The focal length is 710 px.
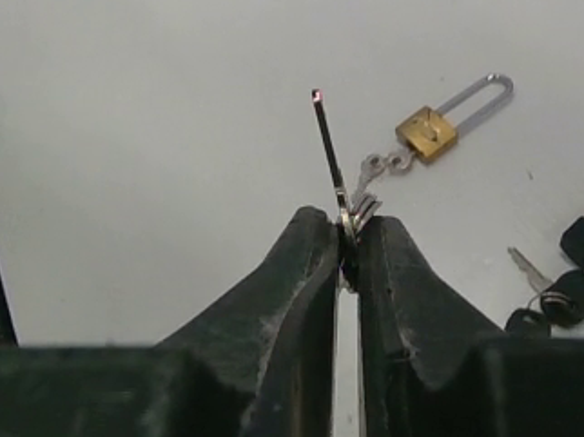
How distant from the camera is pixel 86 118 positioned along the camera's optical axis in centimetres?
50.5

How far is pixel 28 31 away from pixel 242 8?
175 millimetres

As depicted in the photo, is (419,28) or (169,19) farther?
(169,19)

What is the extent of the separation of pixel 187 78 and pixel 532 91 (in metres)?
0.235

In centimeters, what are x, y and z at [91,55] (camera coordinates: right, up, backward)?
(-14.9, 12.3, -53.7)

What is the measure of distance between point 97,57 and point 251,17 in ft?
0.390

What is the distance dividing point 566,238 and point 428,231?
0.077m

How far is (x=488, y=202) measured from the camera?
1.316 ft

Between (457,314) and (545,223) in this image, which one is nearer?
(457,314)

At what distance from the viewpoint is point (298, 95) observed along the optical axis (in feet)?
1.546

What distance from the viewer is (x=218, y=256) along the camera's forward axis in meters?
0.427

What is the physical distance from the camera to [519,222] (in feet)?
1.281

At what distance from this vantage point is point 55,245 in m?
0.458

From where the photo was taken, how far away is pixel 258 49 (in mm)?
500

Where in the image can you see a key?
(327,145)

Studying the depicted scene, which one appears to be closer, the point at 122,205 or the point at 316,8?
the point at 122,205

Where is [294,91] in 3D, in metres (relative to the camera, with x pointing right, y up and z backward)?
(0.002, 0.085, -0.474)

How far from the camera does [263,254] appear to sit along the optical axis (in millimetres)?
420
